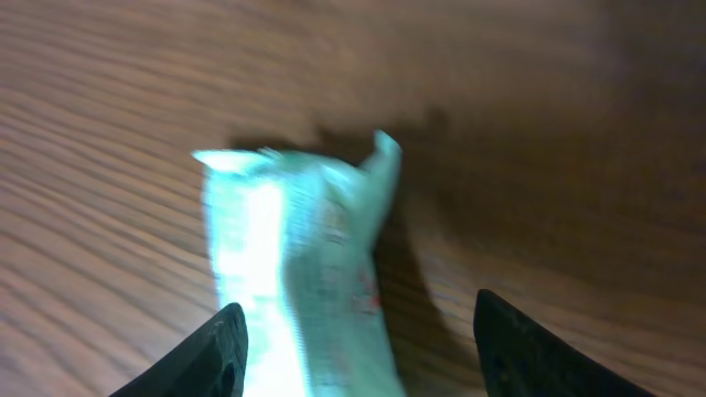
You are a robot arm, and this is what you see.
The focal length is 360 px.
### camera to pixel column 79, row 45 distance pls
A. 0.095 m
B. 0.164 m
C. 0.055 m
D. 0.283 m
B.

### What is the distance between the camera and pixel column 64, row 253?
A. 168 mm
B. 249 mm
A.

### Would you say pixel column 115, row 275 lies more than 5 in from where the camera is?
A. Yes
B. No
A.

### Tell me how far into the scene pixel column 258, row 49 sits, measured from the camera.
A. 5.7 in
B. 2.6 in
A.

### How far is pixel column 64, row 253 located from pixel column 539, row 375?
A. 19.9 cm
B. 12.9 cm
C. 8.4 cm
A.

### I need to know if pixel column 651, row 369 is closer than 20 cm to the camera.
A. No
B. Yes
B.

